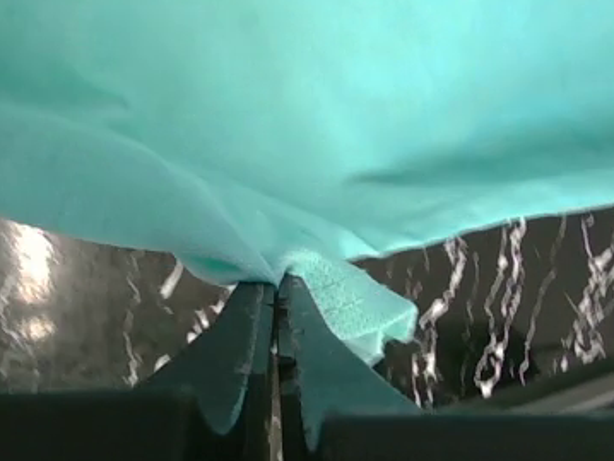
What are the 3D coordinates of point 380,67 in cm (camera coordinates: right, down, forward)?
(3.6, -8.0, 32.2)

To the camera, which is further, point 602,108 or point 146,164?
point 602,108

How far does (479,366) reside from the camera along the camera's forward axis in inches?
18.07

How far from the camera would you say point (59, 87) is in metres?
0.246

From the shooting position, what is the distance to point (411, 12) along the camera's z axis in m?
0.322

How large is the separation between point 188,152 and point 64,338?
97mm

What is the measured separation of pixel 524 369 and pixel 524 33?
0.807 feet

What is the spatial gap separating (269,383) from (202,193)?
19.6cm

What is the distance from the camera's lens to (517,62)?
37.3 centimetres

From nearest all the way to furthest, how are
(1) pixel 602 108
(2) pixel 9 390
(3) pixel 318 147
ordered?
(2) pixel 9 390
(3) pixel 318 147
(1) pixel 602 108

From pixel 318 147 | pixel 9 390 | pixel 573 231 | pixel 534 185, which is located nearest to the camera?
pixel 9 390

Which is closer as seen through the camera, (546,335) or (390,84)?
(390,84)

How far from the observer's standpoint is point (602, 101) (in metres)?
0.426

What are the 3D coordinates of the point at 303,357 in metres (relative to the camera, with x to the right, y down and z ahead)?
(-0.001, 0.018, 0.095)

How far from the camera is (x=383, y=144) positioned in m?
0.340

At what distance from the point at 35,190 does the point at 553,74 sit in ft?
0.981

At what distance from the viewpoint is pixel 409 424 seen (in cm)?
3.4

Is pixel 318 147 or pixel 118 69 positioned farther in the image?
pixel 318 147

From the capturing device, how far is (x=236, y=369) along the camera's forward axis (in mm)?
90

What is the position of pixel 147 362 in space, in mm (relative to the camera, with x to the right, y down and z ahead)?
(-75, 62, 315)

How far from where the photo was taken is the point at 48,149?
244mm

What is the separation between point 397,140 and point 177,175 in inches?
4.95

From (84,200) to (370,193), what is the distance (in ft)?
0.484
